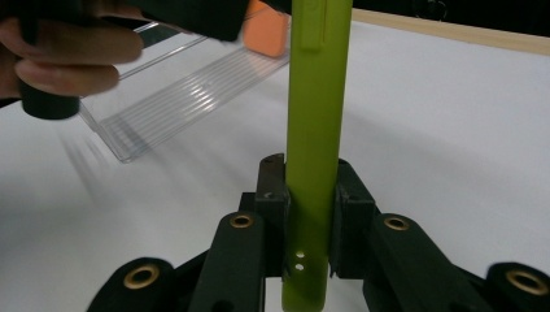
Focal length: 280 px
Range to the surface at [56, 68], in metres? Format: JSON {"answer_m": 0.154}
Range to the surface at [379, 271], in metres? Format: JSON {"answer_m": 0.066}
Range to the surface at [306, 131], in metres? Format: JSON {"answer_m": 0.078}
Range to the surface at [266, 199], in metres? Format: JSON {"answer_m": 0.075}
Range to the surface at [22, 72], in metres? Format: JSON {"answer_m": 0.151}
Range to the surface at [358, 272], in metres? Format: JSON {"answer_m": 0.078}
